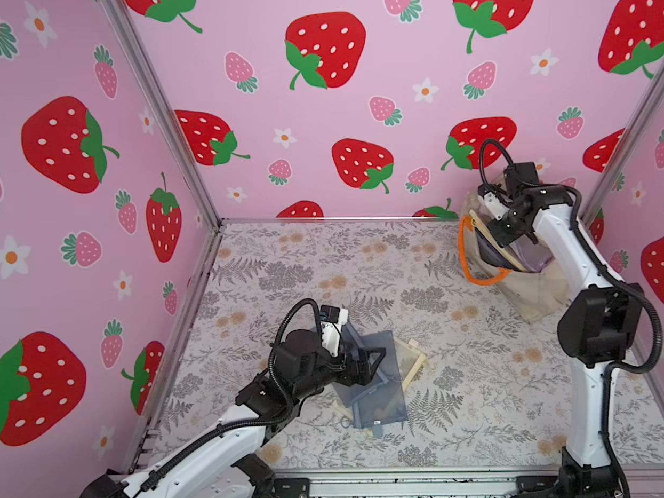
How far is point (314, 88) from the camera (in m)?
0.95
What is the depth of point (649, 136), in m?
0.99
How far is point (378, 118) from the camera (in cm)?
101.5
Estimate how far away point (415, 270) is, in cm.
112.0
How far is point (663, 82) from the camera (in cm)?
90.6
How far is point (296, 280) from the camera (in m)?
1.09
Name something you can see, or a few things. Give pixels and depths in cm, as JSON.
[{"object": "beige canvas bag orange handles", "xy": [545, 292], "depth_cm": 91.3}]
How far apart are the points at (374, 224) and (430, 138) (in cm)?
32.1
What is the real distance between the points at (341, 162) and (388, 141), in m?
0.15
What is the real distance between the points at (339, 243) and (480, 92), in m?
0.57
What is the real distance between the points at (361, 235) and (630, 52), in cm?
81.0
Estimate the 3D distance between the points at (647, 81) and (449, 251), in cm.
64.1
